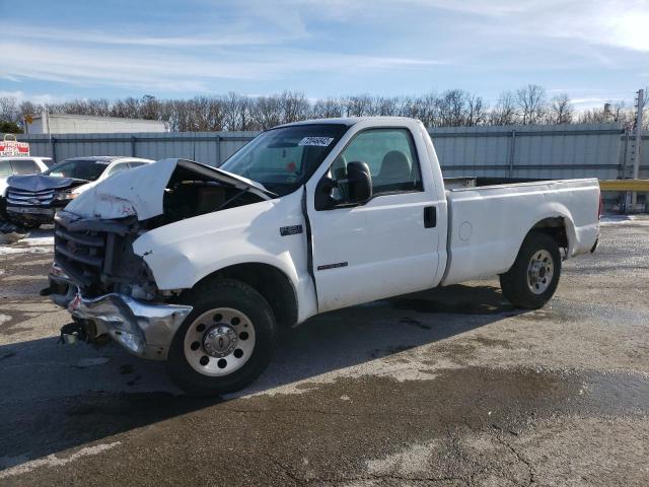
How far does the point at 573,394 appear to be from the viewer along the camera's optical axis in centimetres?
417

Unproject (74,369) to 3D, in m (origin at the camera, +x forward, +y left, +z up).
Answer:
(4.63, 2.10, -1.06)

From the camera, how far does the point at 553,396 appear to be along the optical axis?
13.5 ft

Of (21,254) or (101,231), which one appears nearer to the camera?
(101,231)

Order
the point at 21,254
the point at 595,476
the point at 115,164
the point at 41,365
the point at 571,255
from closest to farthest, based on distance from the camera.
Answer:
the point at 595,476 → the point at 41,365 → the point at 571,255 → the point at 21,254 → the point at 115,164

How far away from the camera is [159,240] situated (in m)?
3.67

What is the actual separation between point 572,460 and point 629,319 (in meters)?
3.43

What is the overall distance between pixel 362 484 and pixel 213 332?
1.55 metres

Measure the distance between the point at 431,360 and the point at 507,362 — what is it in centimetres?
65

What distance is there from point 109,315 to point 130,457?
98cm

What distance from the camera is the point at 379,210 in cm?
472

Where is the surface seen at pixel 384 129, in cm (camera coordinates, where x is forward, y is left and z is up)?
(504, -55, 104)

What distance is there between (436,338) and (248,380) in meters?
2.11

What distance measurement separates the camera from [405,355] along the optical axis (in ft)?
16.3

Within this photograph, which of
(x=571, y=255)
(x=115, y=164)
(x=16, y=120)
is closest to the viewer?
(x=571, y=255)

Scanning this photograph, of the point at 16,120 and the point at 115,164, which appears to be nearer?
the point at 115,164

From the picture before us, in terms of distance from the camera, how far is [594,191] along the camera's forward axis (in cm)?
677

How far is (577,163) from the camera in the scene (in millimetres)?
19703

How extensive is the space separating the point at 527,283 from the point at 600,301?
4.24 feet

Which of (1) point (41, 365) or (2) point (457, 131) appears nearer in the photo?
(1) point (41, 365)

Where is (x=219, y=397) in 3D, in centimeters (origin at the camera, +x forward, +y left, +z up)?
(411, 78, -115)

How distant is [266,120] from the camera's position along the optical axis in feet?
201

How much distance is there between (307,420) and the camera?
3736mm
